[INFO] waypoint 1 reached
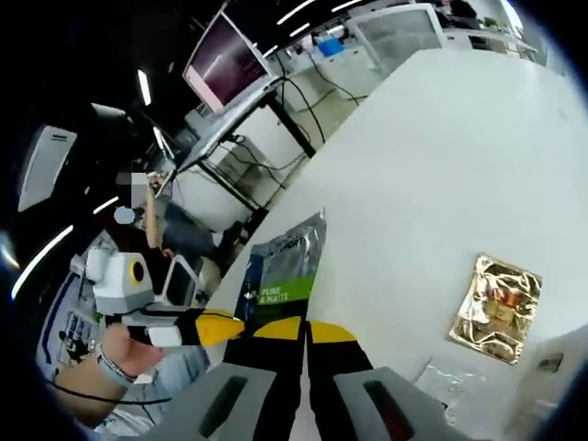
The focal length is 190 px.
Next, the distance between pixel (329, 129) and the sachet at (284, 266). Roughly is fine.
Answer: 2230 mm
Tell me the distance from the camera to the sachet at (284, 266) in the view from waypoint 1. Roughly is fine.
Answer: 163 mm
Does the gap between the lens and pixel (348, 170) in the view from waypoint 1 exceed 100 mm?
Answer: Yes
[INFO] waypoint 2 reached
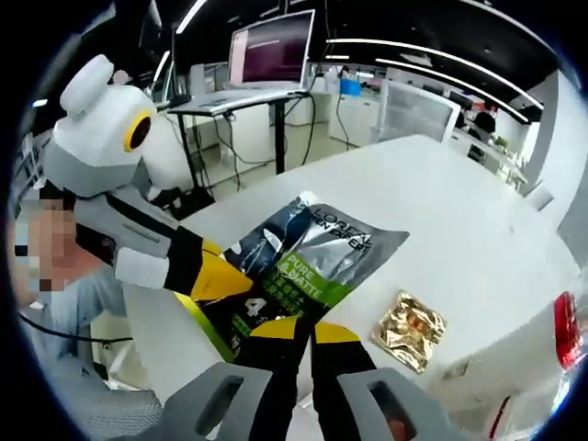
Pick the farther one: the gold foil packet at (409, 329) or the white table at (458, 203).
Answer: The white table
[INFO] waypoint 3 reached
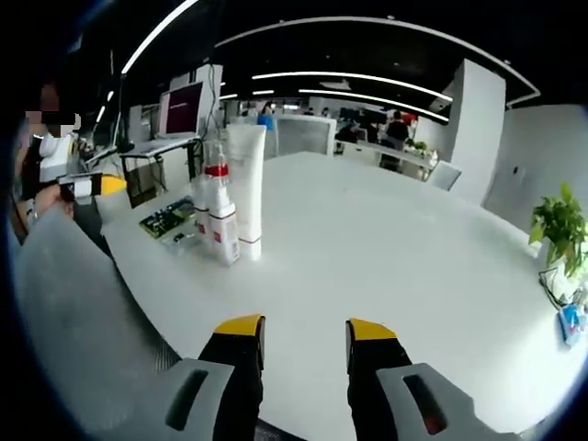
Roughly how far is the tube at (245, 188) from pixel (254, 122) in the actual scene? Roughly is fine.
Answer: 3162 mm
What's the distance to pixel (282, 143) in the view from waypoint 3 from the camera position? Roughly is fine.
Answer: 1315 mm
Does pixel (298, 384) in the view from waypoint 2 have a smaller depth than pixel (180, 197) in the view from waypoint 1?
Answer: Yes
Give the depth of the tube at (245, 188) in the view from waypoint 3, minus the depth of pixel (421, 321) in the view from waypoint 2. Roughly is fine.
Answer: 84 mm
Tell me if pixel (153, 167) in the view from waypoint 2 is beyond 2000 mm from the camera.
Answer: No
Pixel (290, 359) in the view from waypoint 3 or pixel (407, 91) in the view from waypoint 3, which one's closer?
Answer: Pixel (290, 359) in the view from waypoint 3
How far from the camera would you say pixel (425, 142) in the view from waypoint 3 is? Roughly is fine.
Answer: 3860 mm
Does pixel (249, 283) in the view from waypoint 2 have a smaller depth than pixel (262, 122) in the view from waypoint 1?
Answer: Yes
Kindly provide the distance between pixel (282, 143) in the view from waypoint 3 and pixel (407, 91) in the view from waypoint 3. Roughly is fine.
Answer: 4421 mm
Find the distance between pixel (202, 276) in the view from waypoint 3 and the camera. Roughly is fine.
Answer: 239 mm
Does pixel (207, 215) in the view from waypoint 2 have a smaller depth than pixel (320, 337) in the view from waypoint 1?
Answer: No
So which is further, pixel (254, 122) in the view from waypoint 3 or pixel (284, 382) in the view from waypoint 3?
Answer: Pixel (254, 122) in the view from waypoint 3
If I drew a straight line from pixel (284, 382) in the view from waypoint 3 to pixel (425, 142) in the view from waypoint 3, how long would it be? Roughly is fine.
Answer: 5333 mm
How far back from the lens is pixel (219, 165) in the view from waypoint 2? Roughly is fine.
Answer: 1798 mm
